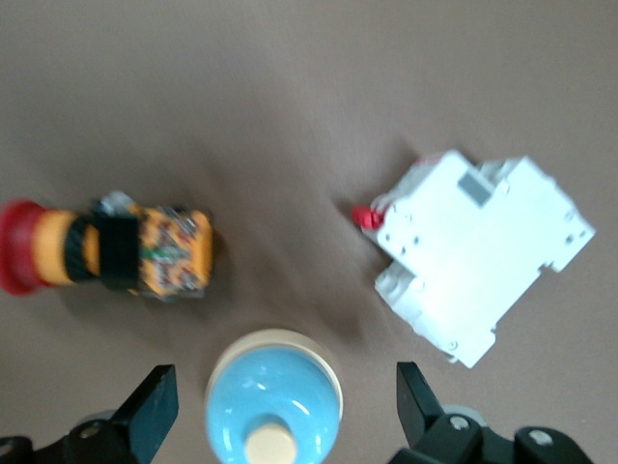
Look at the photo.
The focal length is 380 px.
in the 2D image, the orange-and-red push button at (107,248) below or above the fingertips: Above.
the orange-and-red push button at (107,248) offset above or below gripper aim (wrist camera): 56 millimetres up.
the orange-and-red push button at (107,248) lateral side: Left.
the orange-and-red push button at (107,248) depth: 141 millimetres.
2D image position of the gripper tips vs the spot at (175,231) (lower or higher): Lower.
